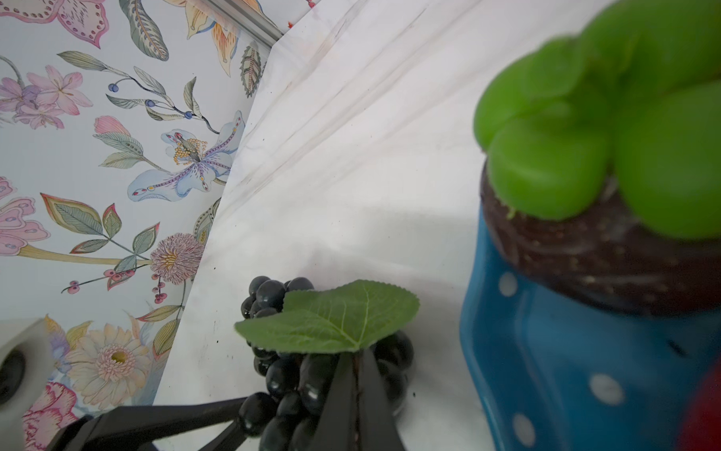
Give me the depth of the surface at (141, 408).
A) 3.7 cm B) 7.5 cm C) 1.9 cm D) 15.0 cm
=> D
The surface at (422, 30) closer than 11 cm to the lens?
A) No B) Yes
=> A
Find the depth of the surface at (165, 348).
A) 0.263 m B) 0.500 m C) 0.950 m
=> B
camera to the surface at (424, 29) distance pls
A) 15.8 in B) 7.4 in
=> B
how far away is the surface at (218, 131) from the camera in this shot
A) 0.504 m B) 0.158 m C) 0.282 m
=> A
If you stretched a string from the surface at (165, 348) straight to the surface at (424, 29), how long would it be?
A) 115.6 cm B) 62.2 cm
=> B
